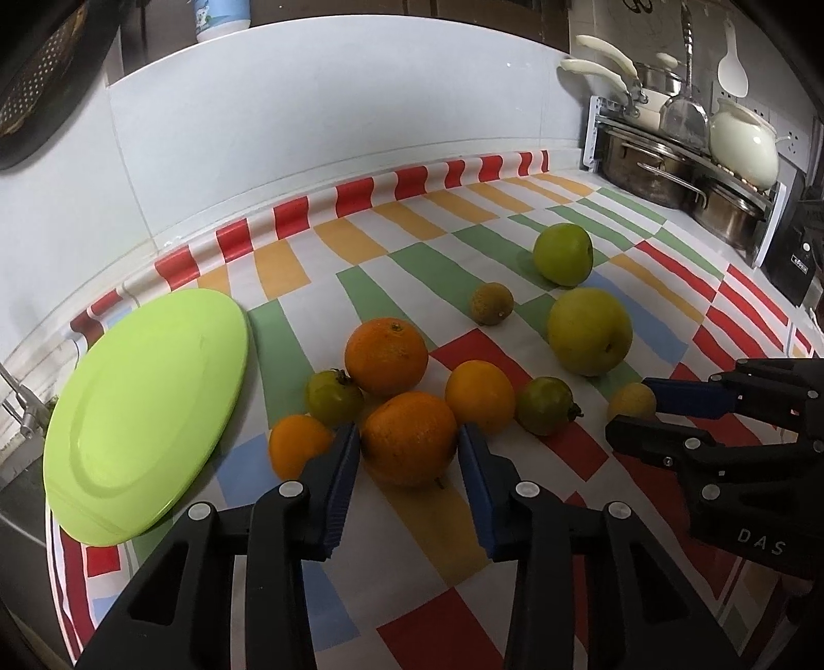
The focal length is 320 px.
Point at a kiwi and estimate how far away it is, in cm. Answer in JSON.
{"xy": [490, 305], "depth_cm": 18.5}
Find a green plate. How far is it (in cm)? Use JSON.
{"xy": [144, 408], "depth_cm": 15.9}
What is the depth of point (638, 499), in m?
0.111
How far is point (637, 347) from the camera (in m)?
0.175
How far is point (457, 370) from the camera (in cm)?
14.4
